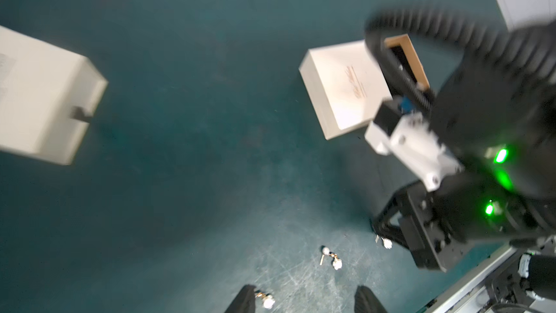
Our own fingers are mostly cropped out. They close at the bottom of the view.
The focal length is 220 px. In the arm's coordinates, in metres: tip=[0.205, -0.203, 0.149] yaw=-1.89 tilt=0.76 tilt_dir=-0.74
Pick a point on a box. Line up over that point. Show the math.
Box: pixel (51, 83)
Where the gripper would land: (255, 257)
Gap right in the image ≈ -0.159 m
Gap up in the image ≈ 0.125 m
Image right, in the arm's axes = (cos(yaw), sin(yaw)) = (cos(-1.89), sin(-1.89)) = (-0.314, -0.949)
Image up, in the arm's axes = (-sin(yaw), cos(yaw)) = (0.949, -0.314)
Move = gap right * image right + gap up * image up = -0.159 * (-0.314, -0.949) + 0.125 * (0.949, -0.314) = (0.169, 0.112) m
New position = tip + move = (0.205, -0.203) + (0.169, 0.112) = (0.374, -0.091) m
Distance to move = sqrt(0.169^2 + 0.112^2) = 0.203 m
Already lined up (within 0.02 m)? 0.203 >= 0.02, so no
